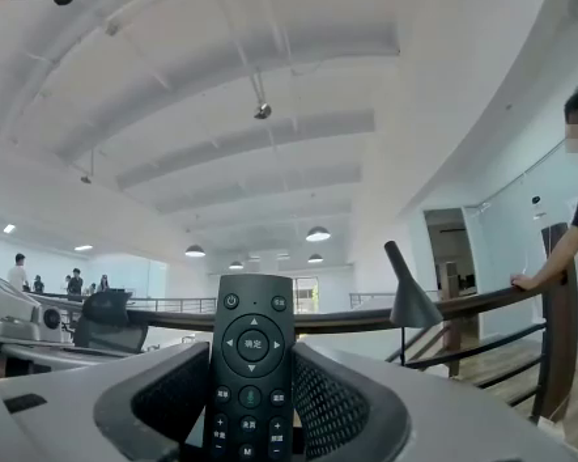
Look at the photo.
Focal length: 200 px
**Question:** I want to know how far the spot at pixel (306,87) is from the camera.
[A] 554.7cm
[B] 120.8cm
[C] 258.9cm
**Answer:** C

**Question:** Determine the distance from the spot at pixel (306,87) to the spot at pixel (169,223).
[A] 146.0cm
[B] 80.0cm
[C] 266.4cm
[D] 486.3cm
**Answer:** D

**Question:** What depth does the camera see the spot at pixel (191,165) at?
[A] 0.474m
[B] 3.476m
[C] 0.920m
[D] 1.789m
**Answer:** B

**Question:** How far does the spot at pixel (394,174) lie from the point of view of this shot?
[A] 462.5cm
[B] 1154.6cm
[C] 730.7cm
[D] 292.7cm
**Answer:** D

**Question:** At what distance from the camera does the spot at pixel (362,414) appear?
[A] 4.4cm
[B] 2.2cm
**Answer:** A

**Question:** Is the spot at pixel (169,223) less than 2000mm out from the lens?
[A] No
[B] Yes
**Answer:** A

